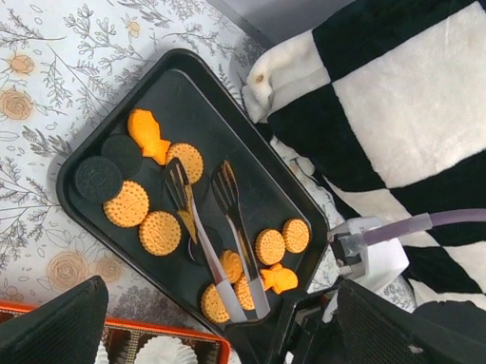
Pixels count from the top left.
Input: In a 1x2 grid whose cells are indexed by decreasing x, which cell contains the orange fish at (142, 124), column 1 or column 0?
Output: column 1
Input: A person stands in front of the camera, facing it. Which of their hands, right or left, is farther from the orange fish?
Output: left
